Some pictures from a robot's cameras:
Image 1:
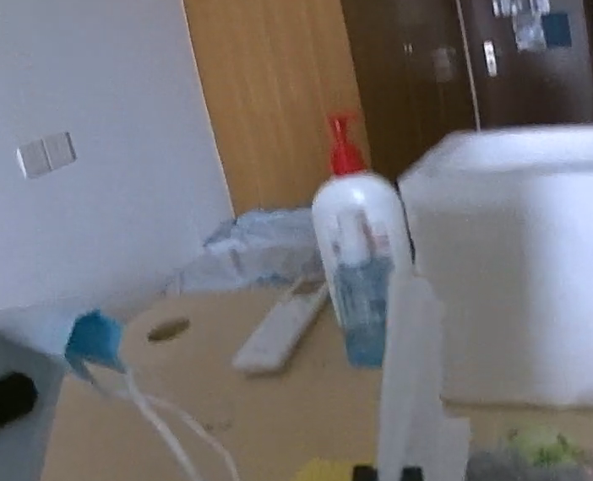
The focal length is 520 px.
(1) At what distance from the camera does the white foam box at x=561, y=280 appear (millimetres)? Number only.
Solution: 270
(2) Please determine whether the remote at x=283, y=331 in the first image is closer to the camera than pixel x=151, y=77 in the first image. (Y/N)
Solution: Y
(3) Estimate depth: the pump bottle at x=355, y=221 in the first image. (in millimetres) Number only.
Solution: 403
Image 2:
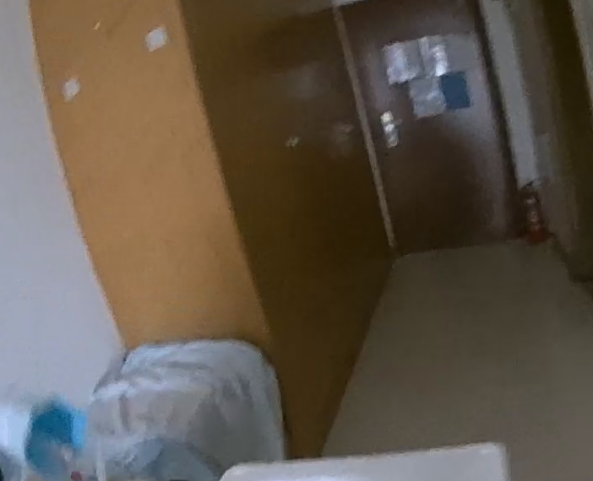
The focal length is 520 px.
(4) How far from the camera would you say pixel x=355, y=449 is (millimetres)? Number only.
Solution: 1763
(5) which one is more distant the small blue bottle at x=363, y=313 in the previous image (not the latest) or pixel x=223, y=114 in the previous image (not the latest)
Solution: pixel x=223, y=114 in the previous image (not the latest)
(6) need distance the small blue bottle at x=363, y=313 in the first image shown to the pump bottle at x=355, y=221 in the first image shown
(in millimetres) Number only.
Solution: 75
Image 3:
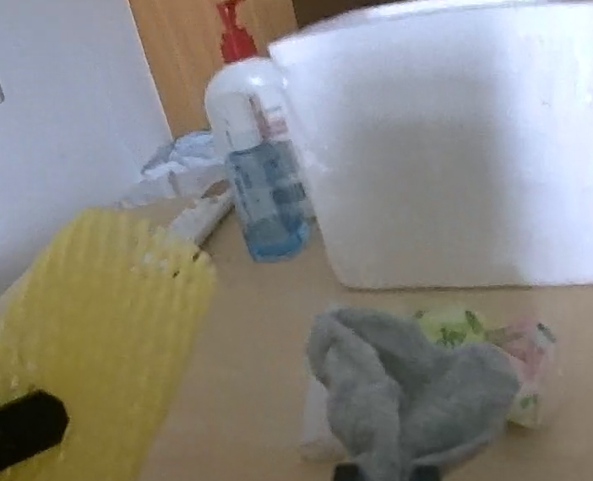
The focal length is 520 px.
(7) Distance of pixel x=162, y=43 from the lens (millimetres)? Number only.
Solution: 1746
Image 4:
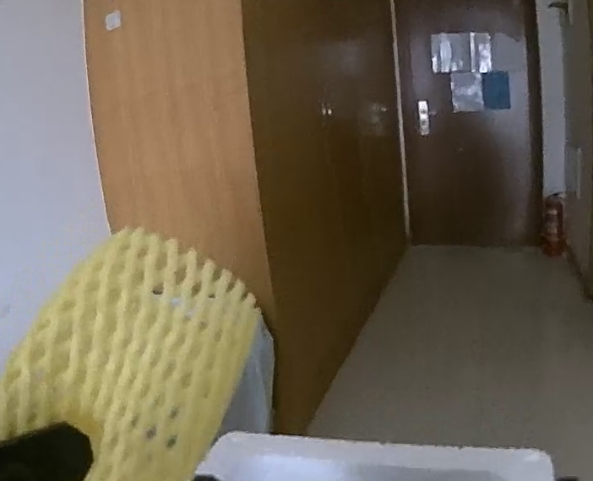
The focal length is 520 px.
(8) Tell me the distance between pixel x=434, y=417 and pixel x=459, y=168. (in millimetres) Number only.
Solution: 2366
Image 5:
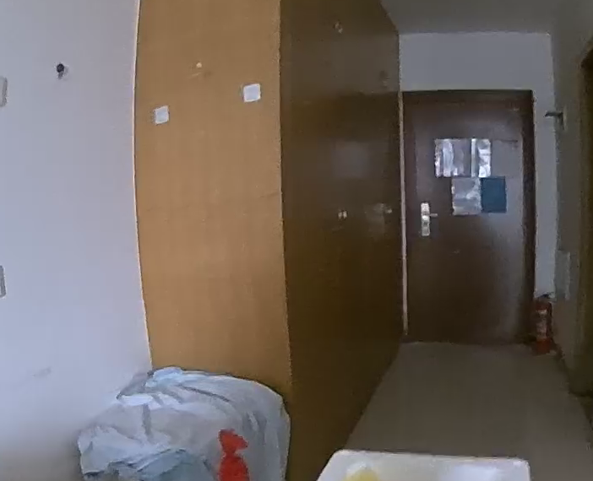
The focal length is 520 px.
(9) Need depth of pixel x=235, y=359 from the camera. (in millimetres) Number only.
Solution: 1805
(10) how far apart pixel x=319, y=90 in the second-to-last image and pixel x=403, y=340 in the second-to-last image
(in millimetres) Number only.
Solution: 1212
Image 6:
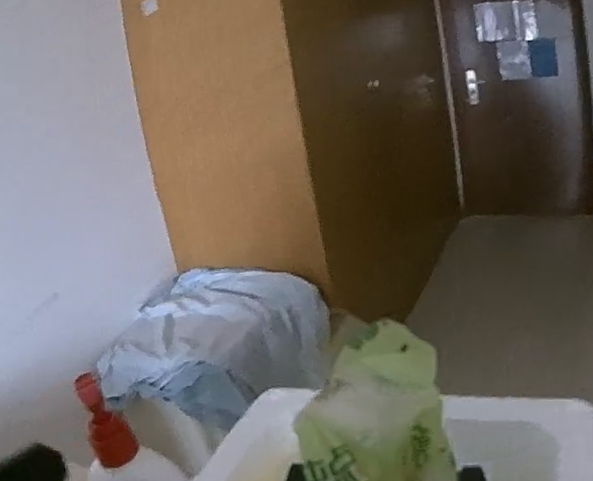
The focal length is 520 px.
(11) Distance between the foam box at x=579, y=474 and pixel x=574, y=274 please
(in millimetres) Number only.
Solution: 2674
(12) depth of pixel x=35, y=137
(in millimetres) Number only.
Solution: 1331
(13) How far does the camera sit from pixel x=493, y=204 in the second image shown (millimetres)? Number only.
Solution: 3688
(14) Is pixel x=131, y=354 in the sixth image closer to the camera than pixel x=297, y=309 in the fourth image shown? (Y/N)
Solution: Y
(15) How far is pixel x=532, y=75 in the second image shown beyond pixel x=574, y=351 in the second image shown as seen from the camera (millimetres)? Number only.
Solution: 1004
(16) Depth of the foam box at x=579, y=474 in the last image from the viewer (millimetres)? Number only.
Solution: 164
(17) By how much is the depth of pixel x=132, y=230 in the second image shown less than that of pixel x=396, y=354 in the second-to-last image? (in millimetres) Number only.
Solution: 2044
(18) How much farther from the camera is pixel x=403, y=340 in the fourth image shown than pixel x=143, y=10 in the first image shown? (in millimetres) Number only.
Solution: 768
